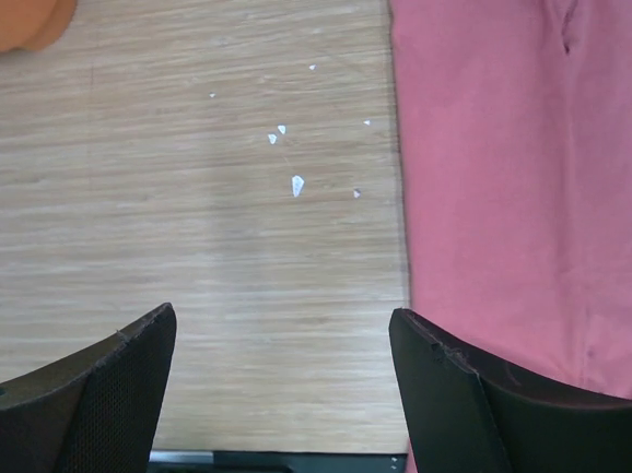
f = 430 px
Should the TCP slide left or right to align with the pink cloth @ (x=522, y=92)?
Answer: Right.
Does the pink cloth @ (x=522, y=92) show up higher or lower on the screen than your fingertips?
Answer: Higher.
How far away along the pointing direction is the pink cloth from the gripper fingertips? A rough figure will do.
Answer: ~8 inches.
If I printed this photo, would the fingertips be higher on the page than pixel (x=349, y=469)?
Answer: Yes.
